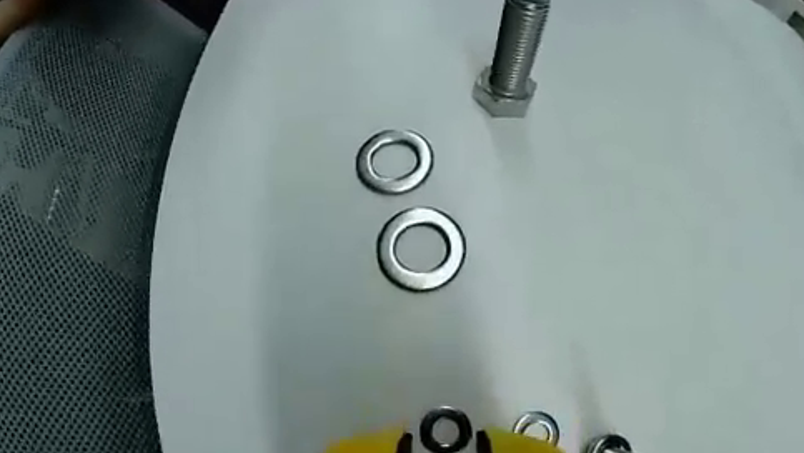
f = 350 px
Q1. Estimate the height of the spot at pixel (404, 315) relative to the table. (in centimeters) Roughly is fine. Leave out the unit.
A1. 0

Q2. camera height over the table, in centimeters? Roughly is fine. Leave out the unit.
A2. 14

